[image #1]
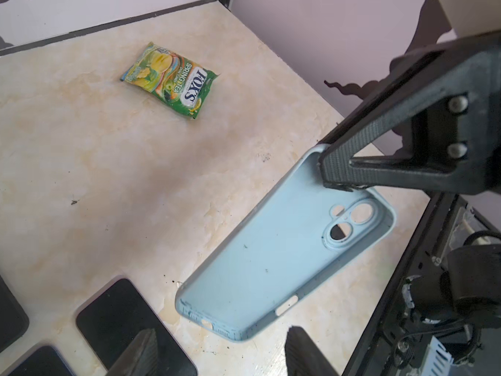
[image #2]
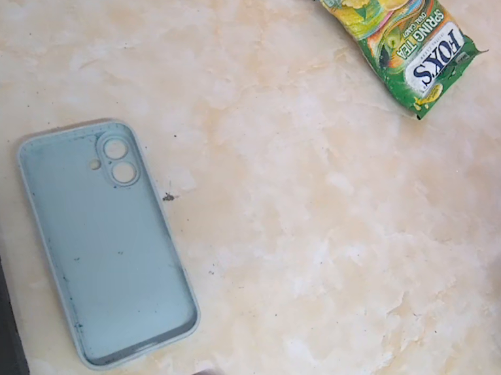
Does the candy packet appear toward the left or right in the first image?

left

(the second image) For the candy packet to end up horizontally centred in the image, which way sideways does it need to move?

left

